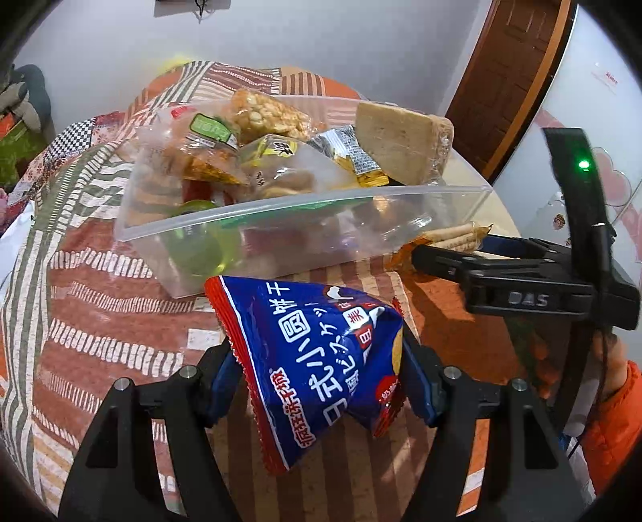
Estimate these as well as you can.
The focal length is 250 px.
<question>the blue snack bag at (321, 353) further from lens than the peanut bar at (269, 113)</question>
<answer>nope</answer>
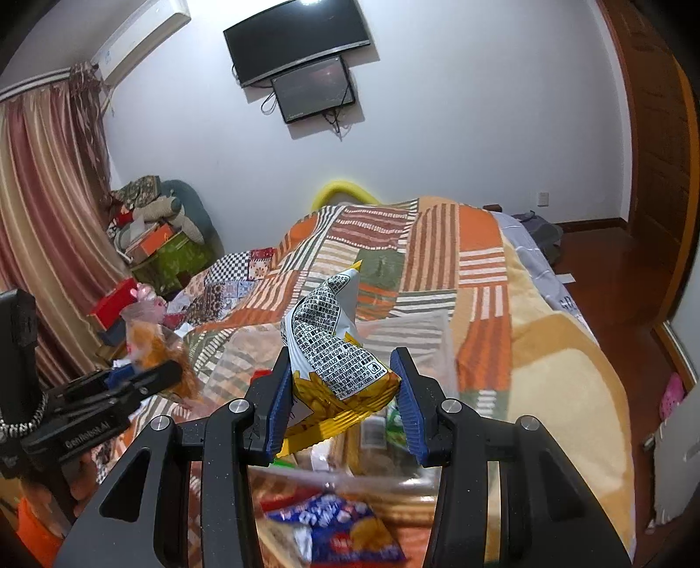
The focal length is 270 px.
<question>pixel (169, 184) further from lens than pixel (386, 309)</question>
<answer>yep</answer>
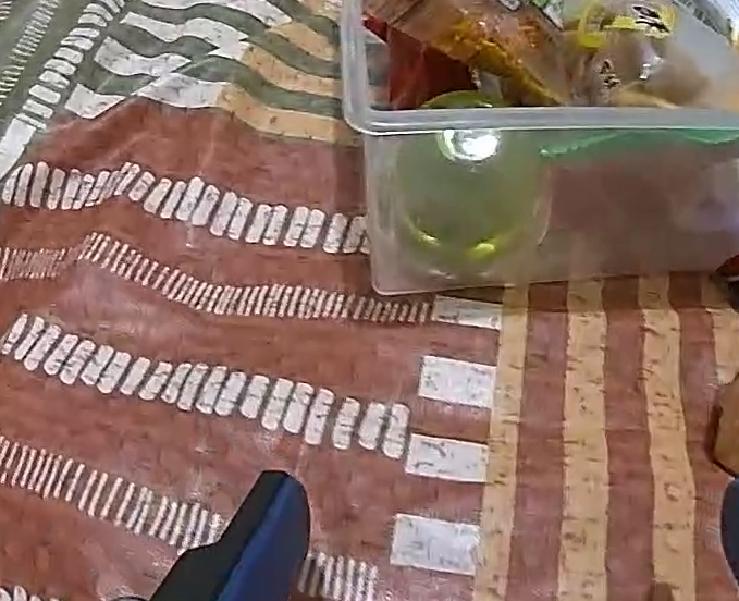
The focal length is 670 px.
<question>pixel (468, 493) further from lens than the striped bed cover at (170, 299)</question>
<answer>nope</answer>
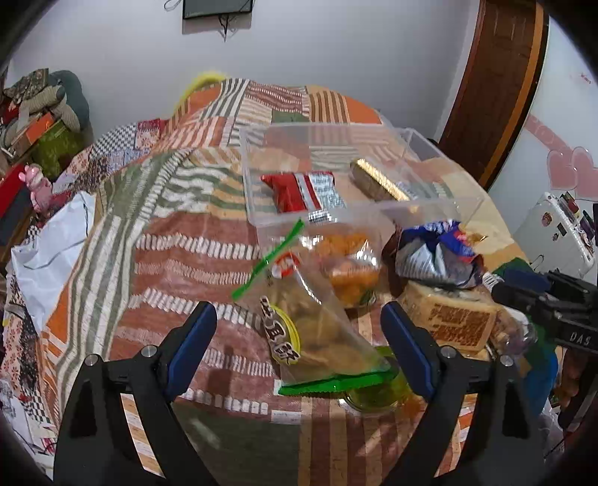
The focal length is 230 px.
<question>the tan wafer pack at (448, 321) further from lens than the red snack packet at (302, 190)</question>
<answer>nope</answer>
